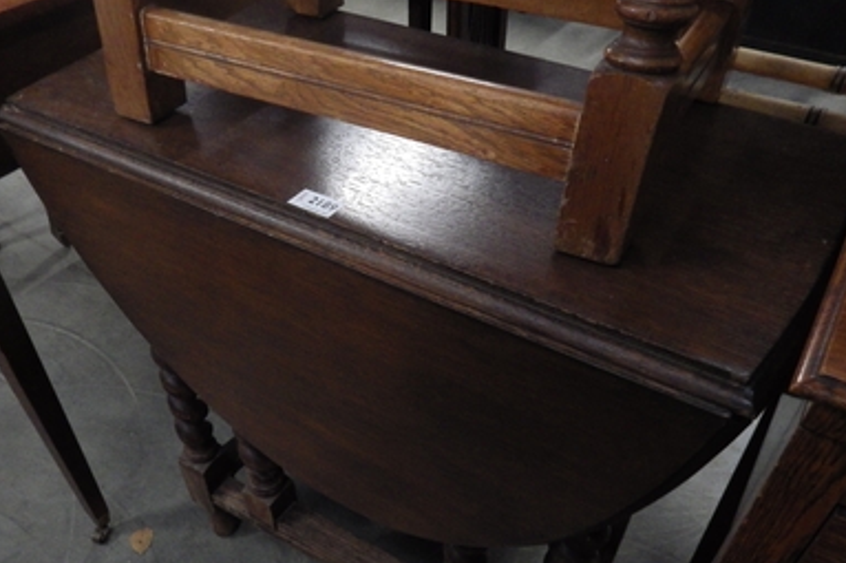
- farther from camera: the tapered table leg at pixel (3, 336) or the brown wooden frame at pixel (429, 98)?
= tapered table leg
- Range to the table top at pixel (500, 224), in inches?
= 35
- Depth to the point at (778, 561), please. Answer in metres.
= 0.81
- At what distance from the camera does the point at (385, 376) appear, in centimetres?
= 95
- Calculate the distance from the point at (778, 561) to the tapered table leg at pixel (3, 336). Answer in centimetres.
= 95
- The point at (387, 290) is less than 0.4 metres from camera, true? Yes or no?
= No.
